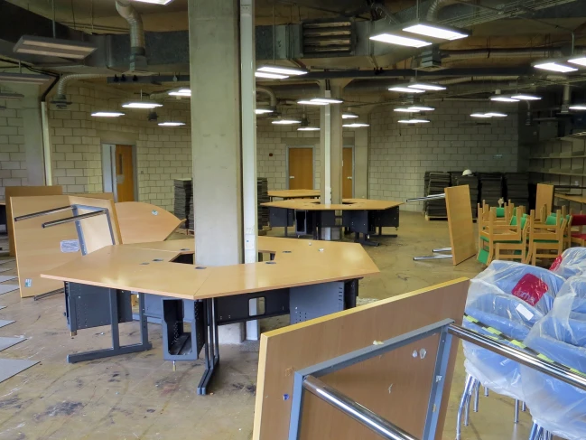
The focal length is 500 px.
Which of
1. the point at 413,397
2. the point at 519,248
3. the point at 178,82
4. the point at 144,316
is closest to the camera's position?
the point at 413,397

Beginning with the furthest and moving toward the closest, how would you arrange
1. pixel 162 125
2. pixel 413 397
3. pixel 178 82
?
1. pixel 162 125
2. pixel 178 82
3. pixel 413 397

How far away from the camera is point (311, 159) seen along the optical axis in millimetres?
15273

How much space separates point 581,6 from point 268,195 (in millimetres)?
7904

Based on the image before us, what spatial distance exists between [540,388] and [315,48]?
4.92m

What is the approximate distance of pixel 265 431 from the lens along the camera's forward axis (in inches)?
49.4

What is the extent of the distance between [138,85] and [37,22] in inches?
241

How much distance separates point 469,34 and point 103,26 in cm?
594

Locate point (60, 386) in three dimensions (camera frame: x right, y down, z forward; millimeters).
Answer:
(-1657, 1190, 3658)

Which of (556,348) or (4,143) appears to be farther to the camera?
(4,143)

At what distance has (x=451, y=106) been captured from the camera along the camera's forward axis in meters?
13.5

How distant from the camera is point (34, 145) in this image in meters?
10.3

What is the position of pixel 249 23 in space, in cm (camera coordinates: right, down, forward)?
(-35, -159, 405)

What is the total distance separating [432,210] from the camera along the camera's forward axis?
12582mm

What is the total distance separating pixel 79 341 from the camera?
4.53 meters

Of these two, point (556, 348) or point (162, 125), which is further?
point (162, 125)

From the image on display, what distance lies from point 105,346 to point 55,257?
2.19 m

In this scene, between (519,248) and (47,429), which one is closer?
(47,429)

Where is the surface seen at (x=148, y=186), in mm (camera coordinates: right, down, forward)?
(-3830, -889, 13462)

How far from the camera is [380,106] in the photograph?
47.4ft

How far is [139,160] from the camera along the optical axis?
13220 millimetres

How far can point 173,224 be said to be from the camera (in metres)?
6.93

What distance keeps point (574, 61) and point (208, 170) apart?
12.6 ft
